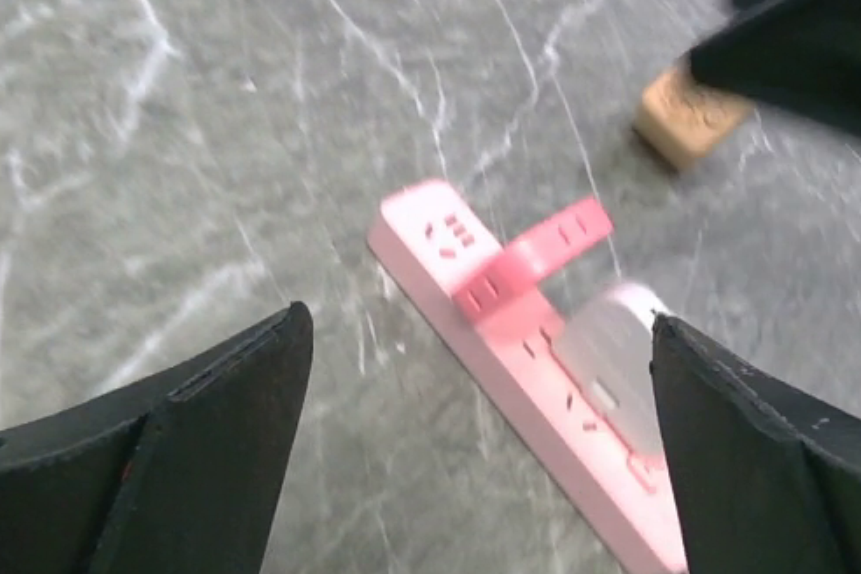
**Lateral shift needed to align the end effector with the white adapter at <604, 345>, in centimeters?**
Right 4.8 centimeters.

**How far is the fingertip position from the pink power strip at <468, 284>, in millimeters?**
137 millimeters.

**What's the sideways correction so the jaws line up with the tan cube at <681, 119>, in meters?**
Right 0.115 meters.

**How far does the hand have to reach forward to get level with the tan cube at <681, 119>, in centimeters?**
26.3 centimeters.

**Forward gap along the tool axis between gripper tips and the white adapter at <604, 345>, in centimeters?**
8.0 centimeters.

